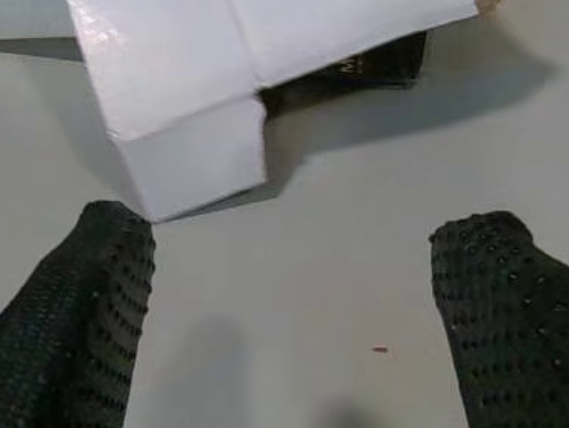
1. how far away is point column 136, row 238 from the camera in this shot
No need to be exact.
9 cm
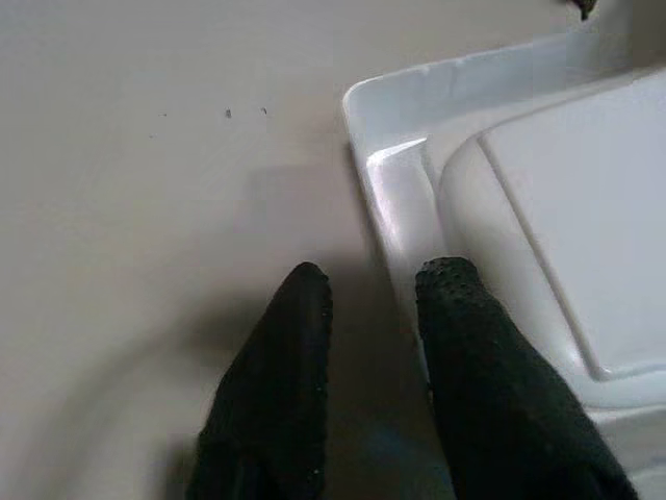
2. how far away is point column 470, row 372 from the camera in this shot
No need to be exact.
6 cm
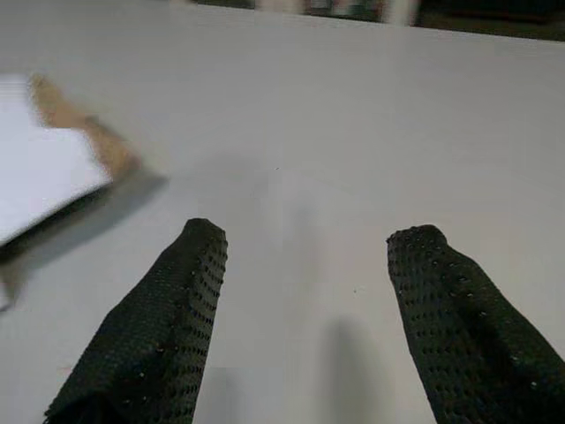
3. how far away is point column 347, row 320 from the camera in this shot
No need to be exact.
16 cm
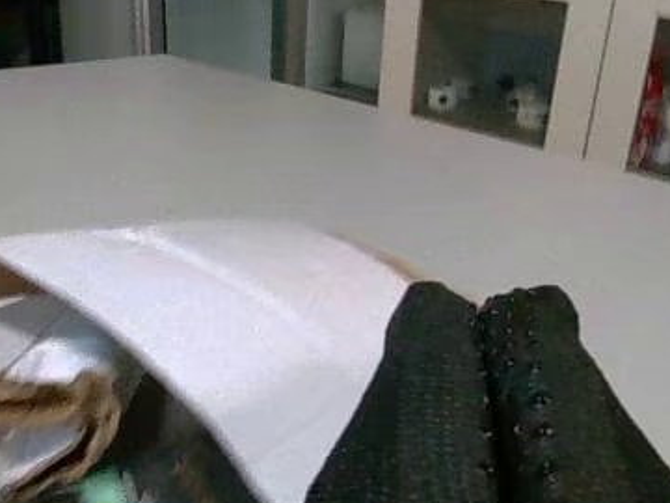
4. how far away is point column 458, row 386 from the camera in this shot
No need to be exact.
7 cm
